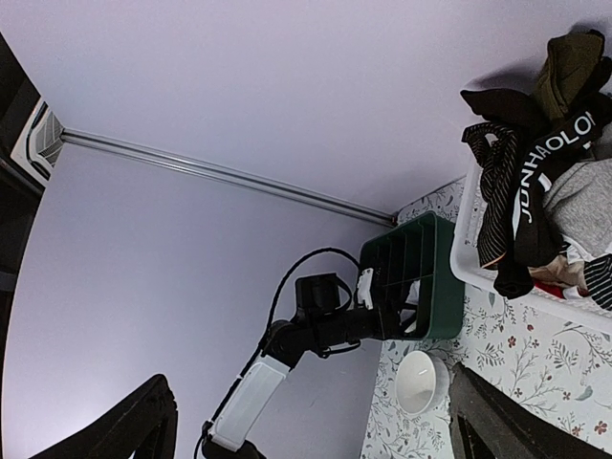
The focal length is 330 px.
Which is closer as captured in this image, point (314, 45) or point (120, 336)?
point (314, 45)

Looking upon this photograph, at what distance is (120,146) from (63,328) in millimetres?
472

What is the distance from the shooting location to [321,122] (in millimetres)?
553

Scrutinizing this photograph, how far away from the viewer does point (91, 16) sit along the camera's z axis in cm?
33.6

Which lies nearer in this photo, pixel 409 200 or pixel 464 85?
pixel 464 85

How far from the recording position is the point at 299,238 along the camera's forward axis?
2.746 feet

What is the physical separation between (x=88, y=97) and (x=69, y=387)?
2.179 ft

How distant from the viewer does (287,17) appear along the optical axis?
0.344m

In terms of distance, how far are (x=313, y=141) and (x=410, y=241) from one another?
0.933 feet

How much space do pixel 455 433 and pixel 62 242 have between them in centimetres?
85.7

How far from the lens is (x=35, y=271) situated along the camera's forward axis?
1.979 feet

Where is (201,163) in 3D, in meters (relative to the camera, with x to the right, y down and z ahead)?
(-0.266, -0.161, 0.777)

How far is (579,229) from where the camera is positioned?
24.4cm

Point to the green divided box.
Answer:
[430, 287]

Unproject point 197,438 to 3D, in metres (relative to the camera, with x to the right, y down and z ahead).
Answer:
(-0.263, 0.503, 0.637)

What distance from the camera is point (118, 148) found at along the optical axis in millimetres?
718

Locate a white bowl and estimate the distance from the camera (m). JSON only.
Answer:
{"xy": [422, 381], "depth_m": 0.536}

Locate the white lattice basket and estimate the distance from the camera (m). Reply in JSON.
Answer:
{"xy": [469, 257], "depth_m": 0.436}

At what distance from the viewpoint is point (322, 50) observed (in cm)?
38.9

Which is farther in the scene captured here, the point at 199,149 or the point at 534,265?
the point at 199,149
